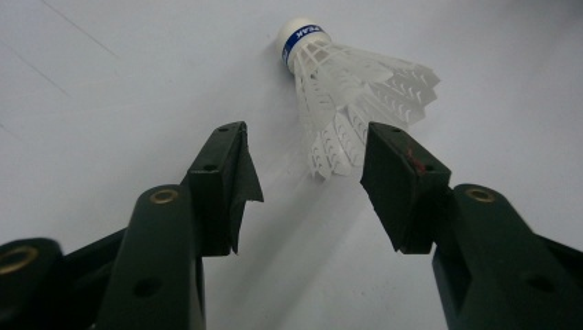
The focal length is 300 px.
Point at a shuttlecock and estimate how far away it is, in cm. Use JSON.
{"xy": [359, 87], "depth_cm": 9.6}
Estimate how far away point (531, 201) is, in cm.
16.0
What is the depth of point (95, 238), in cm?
13.2
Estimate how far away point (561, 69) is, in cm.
18.6
